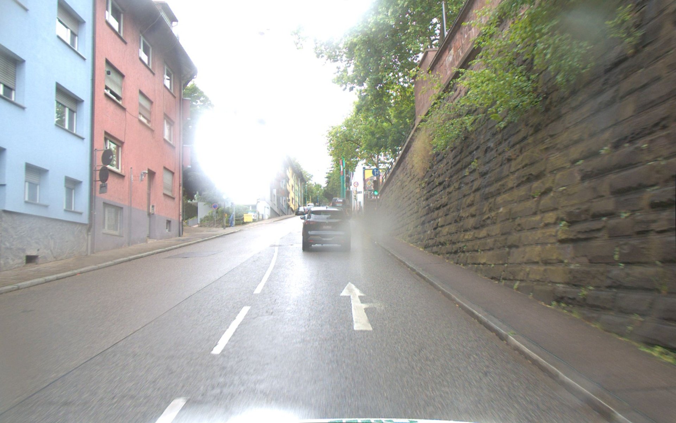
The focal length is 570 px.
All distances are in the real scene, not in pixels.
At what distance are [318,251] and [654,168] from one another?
15.0m

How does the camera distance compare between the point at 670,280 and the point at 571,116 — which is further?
the point at 571,116

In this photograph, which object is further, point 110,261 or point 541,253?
point 110,261

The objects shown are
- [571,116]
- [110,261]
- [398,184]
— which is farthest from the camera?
[398,184]

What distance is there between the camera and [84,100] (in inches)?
779

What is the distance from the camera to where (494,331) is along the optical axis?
296 inches

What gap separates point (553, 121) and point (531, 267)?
7.79ft

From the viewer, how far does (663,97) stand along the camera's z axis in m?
6.35

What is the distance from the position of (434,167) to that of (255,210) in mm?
50177

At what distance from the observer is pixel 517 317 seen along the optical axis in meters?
7.81

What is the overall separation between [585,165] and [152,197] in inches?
948

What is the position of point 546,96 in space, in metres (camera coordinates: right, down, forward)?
(3.57, -1.87, 10.01)

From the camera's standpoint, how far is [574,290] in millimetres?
7793

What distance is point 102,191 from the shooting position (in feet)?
67.3

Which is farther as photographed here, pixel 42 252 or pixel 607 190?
pixel 42 252

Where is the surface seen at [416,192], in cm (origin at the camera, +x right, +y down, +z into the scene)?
(309, -63, 2409)

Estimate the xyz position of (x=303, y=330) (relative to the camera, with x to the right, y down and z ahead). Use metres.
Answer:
(-0.53, 1.53, 7.45)

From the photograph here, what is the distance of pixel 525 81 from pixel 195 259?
12.0 meters

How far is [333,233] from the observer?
67.0 feet

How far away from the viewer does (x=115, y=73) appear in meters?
23.4

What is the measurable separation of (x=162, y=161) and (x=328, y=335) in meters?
24.3

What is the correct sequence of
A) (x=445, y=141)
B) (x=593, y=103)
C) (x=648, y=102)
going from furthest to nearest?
(x=445, y=141)
(x=593, y=103)
(x=648, y=102)

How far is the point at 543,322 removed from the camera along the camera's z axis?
24.2ft
